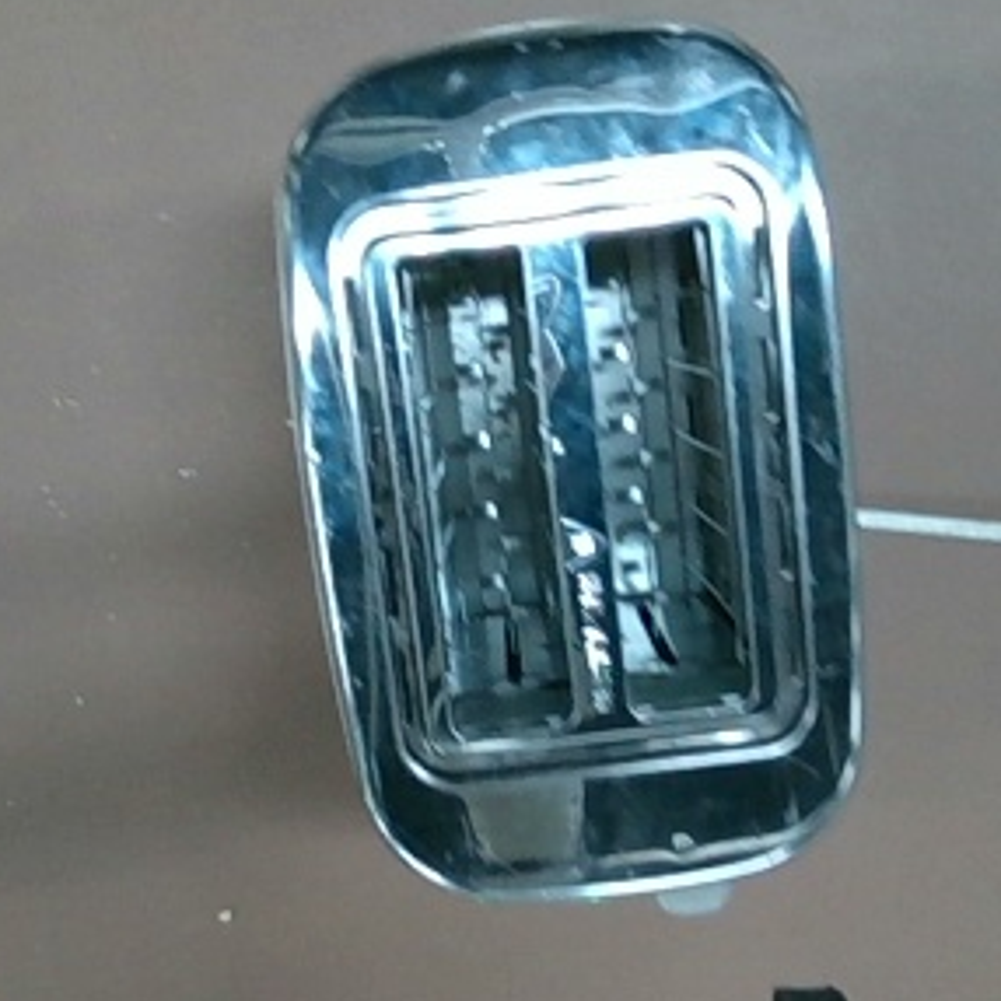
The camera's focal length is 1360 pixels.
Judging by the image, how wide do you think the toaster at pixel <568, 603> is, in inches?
Probably around 6.0 inches.
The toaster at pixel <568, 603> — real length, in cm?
My estimate is 24.7 centimetres.
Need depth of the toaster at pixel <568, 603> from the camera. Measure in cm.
38.8 centimetres, roughly.
